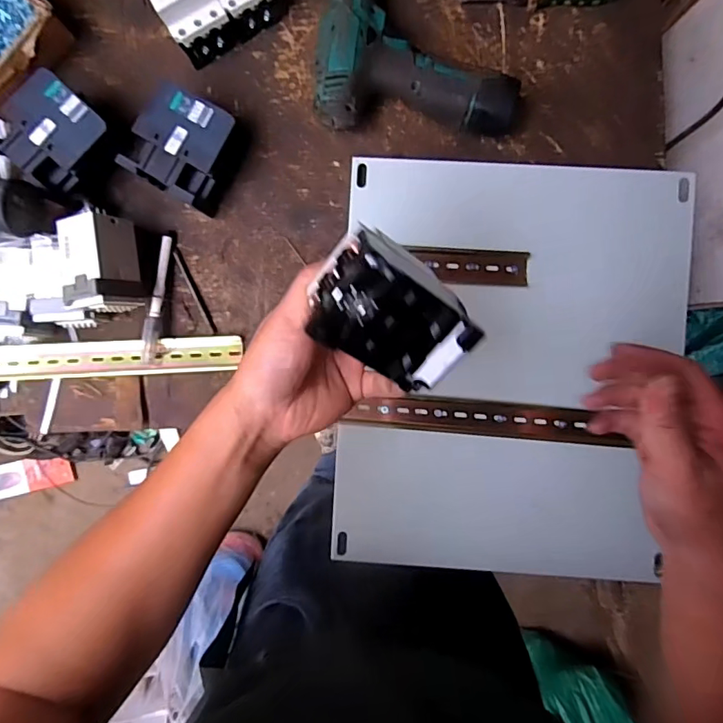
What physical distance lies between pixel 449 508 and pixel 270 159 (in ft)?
1.345

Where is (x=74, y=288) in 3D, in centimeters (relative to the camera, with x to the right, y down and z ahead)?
(-26.1, -6.7, 45.8)

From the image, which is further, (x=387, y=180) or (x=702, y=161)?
(x=702, y=161)

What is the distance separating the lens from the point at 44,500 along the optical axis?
4.833 ft

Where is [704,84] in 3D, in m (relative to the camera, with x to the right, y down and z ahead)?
(0.411, -0.332, 0.562)

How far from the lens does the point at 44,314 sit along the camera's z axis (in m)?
0.489

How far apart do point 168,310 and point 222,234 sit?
3.86 inches

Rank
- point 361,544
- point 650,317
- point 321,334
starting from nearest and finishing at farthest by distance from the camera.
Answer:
point 321,334 < point 650,317 < point 361,544

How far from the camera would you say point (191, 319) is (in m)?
0.522

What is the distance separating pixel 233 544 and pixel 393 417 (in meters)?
1.018

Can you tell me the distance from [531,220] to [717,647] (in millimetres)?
368

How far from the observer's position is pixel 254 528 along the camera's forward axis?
1378mm

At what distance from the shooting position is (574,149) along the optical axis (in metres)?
0.490

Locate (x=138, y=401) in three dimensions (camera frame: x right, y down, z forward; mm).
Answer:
(-234, 42, 528)

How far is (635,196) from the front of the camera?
18.49 inches

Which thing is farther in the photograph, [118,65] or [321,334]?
[118,65]

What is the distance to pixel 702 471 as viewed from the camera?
0.270m

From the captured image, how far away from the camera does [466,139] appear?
497 mm

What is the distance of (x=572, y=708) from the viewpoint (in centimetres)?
116.2

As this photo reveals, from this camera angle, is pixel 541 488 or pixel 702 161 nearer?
pixel 541 488

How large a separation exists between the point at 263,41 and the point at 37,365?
41.2 cm

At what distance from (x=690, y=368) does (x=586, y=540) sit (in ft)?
0.752

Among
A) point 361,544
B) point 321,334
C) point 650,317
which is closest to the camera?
point 321,334
